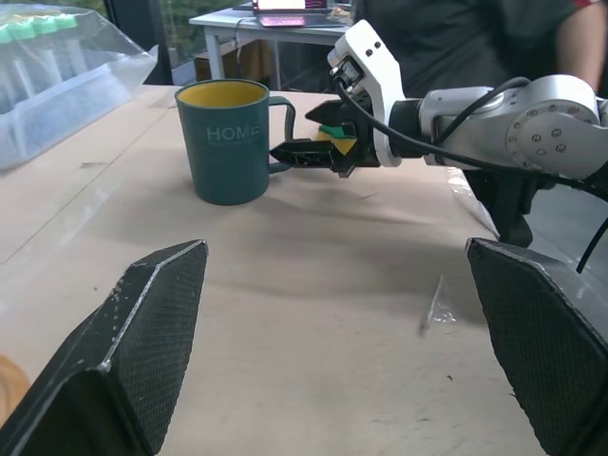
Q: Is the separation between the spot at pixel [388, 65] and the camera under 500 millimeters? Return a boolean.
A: true
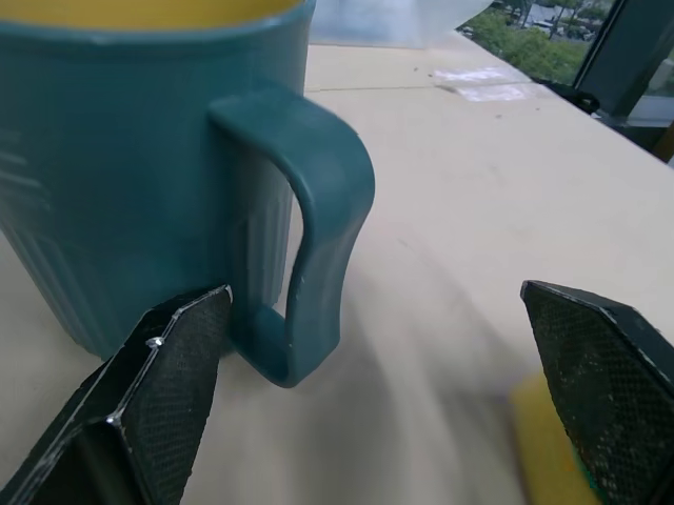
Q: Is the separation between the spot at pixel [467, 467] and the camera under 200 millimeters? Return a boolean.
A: true
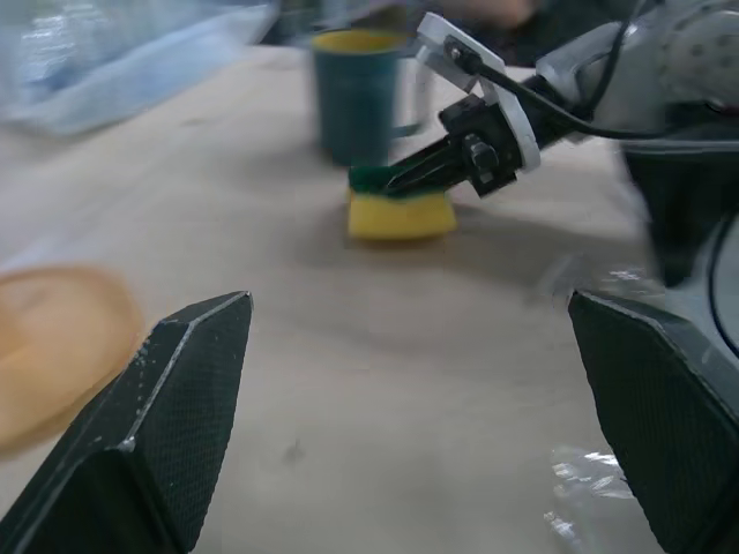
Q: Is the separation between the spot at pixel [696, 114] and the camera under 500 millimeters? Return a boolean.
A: true
